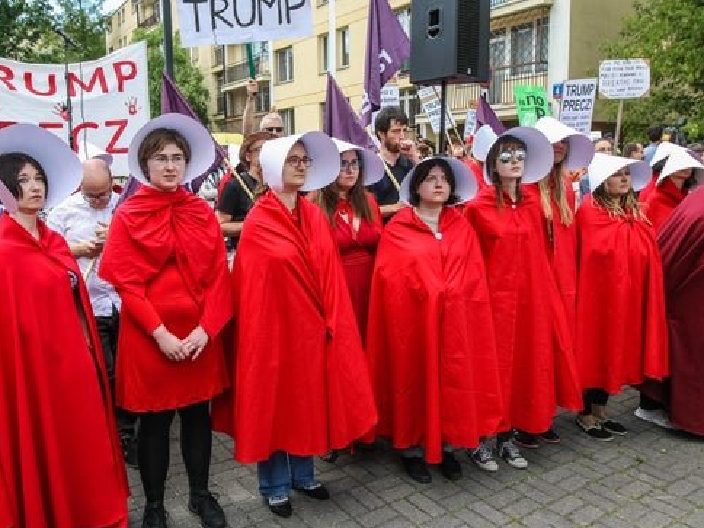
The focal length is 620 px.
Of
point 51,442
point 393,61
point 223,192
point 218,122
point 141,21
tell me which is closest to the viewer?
point 51,442

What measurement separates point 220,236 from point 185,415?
1002mm

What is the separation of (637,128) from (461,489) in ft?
51.9

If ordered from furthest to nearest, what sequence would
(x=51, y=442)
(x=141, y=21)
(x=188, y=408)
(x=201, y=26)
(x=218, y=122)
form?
(x=141, y=21), (x=218, y=122), (x=201, y=26), (x=188, y=408), (x=51, y=442)

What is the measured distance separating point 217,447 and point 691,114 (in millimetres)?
15206

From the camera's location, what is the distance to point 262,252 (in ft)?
10.9

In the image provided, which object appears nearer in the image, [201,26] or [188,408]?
[188,408]

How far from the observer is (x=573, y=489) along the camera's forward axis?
3.95 m

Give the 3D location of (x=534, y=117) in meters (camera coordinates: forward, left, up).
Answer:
(10.49, -2.99, 2.43)

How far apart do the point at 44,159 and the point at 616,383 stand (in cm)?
397

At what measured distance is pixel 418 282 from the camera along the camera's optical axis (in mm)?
3795

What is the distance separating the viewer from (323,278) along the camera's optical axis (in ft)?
11.4

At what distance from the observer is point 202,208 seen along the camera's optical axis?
10.7ft

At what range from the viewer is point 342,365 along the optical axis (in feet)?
11.5

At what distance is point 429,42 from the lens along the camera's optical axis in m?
6.01

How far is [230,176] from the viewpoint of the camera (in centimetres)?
472

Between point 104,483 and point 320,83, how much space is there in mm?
26491

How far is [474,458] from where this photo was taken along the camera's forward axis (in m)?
4.25

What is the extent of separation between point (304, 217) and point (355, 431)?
125 centimetres

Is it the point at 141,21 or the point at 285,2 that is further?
the point at 141,21

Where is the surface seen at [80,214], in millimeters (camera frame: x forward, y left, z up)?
(4067, 1833, 334)

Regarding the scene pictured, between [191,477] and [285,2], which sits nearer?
[191,477]

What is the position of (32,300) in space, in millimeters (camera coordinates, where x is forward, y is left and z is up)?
(2667, 1420, -162)
